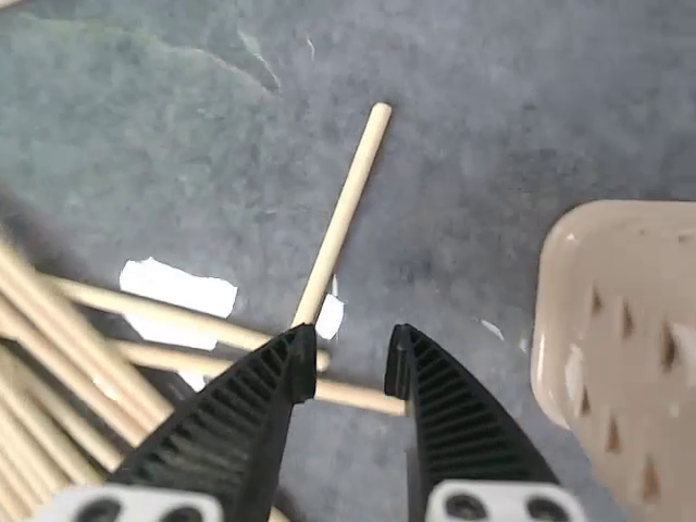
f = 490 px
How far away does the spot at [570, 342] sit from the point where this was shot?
Roughly 148 millimeters from the viewpoint.

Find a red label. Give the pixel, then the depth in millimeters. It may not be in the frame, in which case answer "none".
none

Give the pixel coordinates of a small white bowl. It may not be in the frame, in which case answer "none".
none

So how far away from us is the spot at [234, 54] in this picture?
Roughly 156 millimeters.

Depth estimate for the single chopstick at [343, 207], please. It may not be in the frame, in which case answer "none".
About 161 millimeters from the camera.

